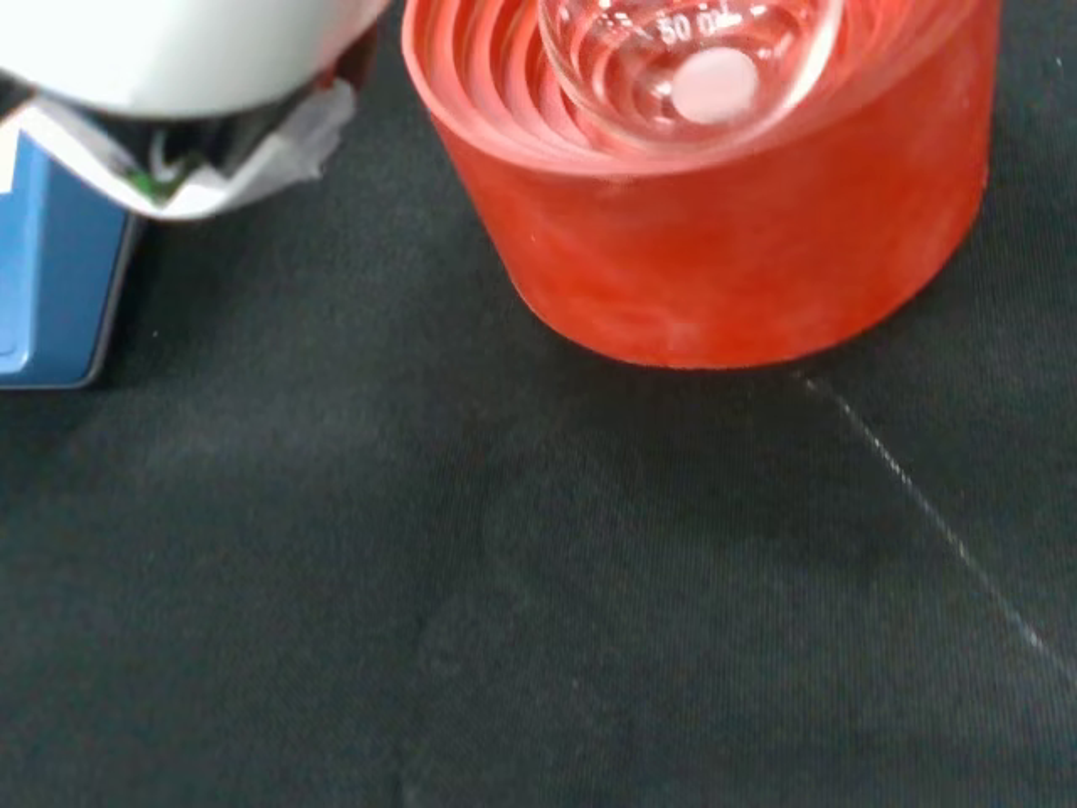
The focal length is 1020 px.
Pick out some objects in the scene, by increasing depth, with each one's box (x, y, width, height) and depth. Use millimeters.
glass flask: [538, 0, 307, 152]; 159 mm
blue device: [0, 138, 140, 251]; 198 mm

